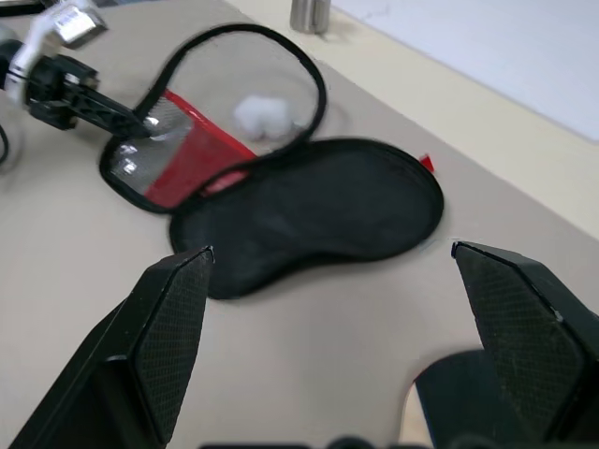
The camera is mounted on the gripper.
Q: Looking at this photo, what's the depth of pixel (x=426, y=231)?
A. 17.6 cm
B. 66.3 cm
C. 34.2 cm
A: C
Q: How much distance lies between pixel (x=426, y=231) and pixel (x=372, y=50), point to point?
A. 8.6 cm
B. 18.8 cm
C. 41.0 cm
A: C
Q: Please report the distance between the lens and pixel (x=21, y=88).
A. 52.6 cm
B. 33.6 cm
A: B
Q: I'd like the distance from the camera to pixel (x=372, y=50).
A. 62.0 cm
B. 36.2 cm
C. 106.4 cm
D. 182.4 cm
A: A
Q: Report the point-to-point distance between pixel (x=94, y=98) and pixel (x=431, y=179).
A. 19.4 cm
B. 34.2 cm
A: B
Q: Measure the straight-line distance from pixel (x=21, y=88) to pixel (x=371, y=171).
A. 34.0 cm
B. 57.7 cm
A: A
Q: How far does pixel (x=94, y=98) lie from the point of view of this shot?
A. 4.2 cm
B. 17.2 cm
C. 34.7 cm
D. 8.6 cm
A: C
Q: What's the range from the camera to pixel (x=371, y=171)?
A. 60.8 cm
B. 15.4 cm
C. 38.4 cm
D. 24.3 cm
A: C
